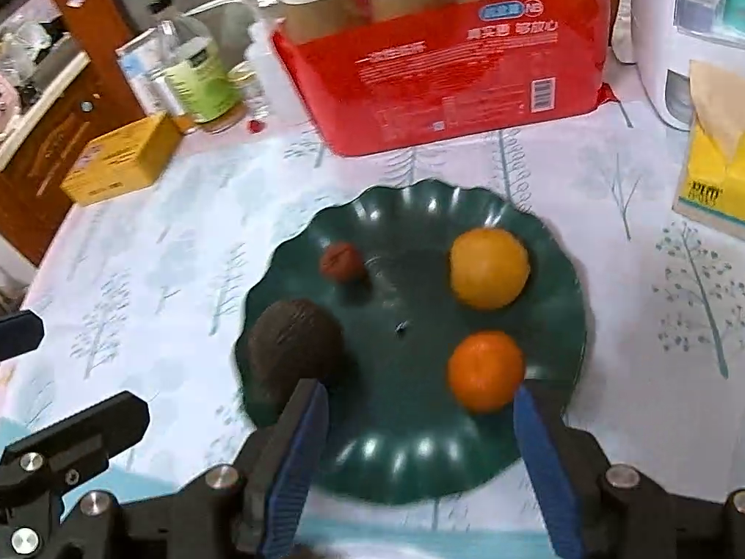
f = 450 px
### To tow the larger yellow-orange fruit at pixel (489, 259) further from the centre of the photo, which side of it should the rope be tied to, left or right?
right

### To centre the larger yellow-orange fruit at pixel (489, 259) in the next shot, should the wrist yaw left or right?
right

